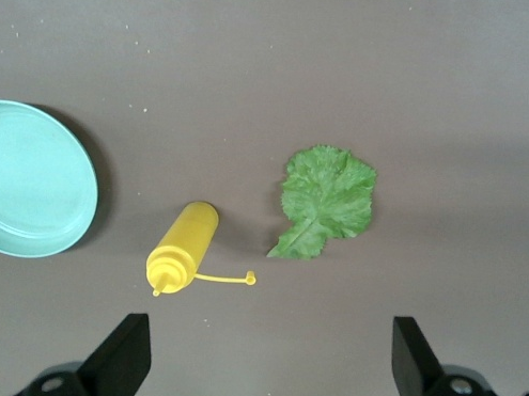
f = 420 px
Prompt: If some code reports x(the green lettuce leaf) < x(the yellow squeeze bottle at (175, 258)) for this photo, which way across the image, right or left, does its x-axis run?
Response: left

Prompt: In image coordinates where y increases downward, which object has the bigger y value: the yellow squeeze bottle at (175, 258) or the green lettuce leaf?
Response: the yellow squeeze bottle

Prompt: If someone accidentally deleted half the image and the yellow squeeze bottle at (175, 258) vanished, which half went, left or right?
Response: left

